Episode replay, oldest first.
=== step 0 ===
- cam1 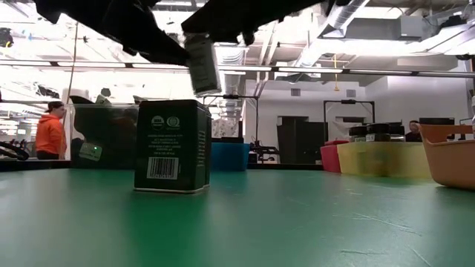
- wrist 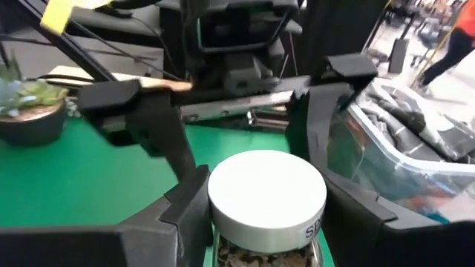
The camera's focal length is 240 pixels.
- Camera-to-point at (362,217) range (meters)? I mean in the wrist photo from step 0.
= 0.068
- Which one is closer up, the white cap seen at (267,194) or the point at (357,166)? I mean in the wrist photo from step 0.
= white cap seen at (267,194)
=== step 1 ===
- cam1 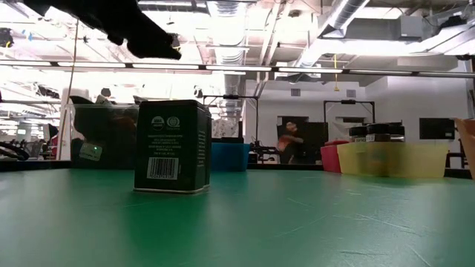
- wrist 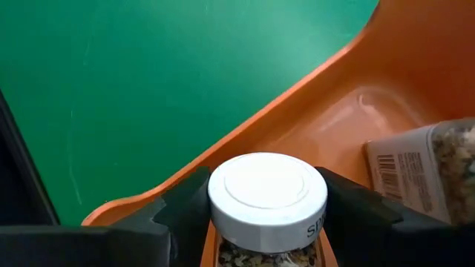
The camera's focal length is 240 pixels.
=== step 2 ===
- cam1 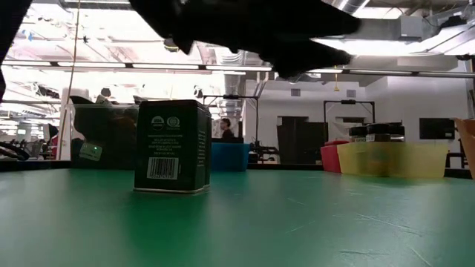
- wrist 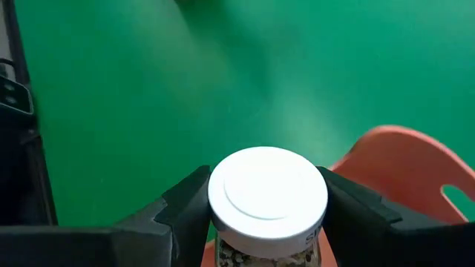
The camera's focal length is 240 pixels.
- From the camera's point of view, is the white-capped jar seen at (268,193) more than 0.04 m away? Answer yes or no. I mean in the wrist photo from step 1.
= Yes
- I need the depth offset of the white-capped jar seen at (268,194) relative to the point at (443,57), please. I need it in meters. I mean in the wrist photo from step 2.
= -0.147
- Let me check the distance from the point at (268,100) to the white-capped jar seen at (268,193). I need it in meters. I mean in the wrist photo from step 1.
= 0.098
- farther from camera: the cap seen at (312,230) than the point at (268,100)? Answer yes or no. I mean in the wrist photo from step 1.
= No
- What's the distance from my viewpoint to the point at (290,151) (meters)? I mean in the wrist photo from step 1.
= 0.162
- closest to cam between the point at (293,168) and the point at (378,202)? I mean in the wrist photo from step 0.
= point at (378,202)
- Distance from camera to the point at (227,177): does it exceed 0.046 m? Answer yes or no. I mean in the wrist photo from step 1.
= Yes
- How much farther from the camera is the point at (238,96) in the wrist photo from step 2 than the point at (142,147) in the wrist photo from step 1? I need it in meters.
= 0.060
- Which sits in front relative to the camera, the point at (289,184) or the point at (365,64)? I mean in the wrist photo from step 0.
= point at (289,184)
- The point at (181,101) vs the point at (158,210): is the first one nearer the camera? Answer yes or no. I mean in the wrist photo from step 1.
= No
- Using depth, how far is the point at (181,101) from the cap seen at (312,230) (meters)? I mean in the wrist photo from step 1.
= 0.140
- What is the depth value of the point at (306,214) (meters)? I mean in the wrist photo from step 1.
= 0.076
